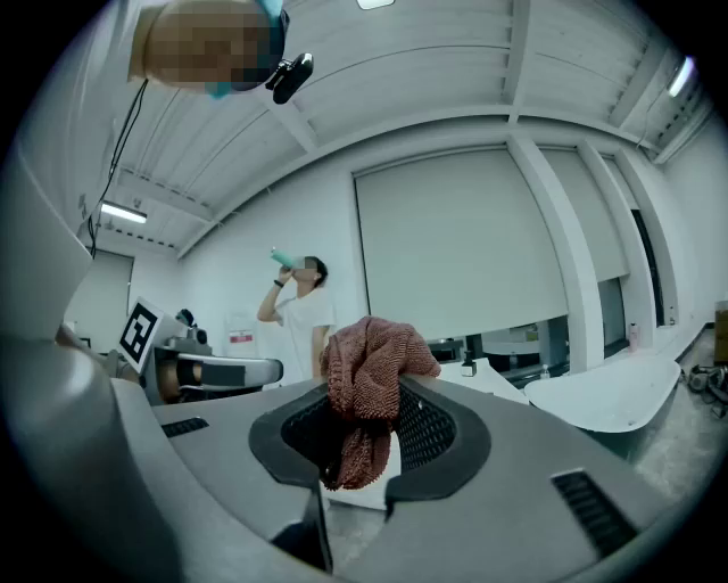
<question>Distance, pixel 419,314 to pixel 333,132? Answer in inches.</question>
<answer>69.7 in</answer>
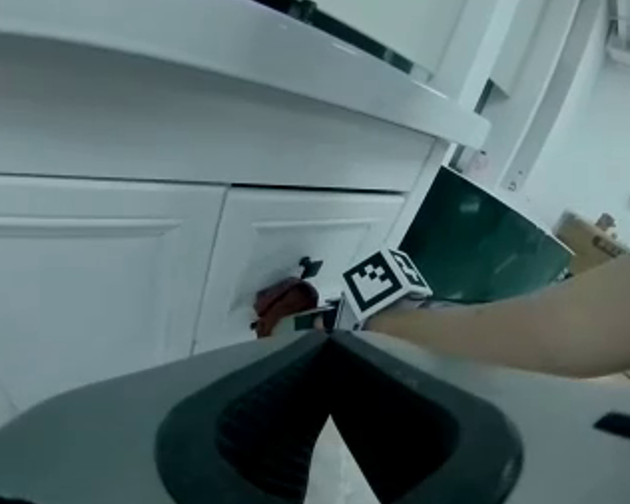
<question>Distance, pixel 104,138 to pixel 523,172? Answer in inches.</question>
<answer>126.5 in</answer>
